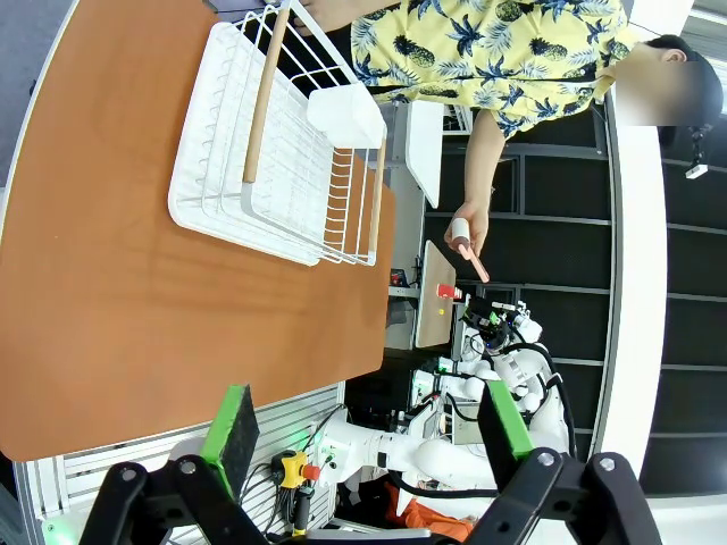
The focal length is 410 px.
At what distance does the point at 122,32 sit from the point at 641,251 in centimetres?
352.7

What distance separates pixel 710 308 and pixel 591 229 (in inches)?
51.67

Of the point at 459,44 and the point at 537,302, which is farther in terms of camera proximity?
the point at 537,302

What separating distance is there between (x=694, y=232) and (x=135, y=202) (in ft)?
12.543

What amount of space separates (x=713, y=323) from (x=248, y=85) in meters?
3.779

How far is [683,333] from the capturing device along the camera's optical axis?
265.5cm

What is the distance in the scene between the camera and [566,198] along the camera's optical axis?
3150 millimetres

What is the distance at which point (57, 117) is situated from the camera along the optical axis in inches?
11.64

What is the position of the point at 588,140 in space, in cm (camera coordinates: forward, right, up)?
(309.1, 197.4, 121.1)

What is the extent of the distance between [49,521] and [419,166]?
5.313ft

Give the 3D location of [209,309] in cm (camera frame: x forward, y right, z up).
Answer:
(54.7, -21.4, -4.3)

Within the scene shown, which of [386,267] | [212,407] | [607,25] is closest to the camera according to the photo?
[212,407]

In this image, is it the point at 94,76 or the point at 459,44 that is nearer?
the point at 94,76

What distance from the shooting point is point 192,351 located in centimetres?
51.6

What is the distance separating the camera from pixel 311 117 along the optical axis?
698 millimetres

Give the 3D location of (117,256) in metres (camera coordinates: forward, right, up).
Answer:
(0.393, -0.267, 0.025)

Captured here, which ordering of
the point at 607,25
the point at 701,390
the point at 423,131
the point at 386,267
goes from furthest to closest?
the point at 701,390 > the point at 423,131 > the point at 386,267 > the point at 607,25

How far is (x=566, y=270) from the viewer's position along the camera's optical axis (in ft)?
10.218

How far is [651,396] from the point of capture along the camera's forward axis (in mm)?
2677

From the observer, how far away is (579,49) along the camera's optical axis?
0.690 meters

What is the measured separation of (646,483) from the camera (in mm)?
2621

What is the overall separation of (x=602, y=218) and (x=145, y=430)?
11.590 ft
